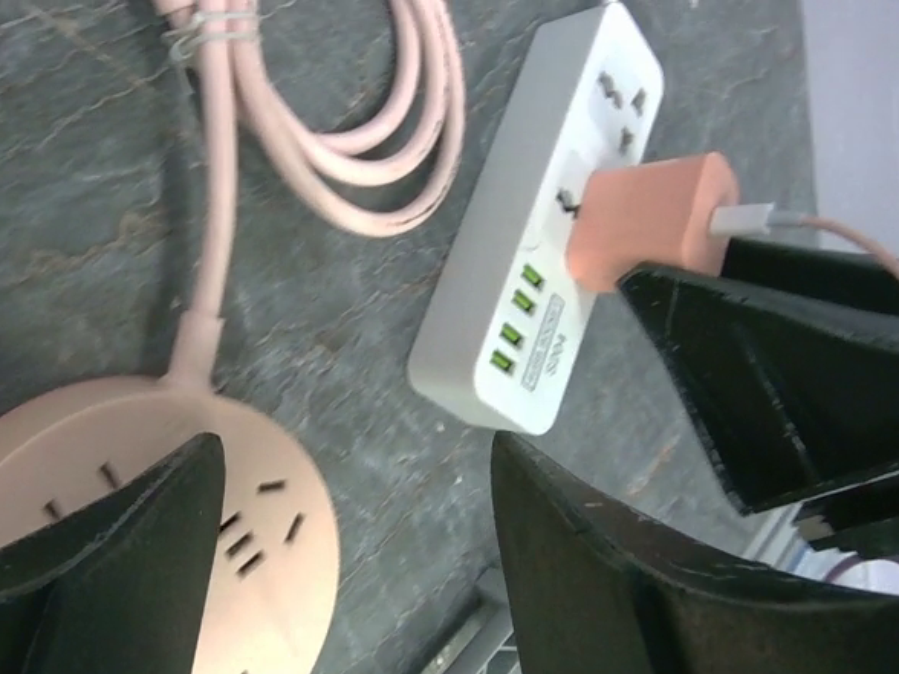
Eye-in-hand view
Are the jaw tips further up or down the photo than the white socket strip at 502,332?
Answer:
down
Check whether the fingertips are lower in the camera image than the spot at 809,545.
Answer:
no
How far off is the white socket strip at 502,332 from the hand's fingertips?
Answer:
8.3 cm
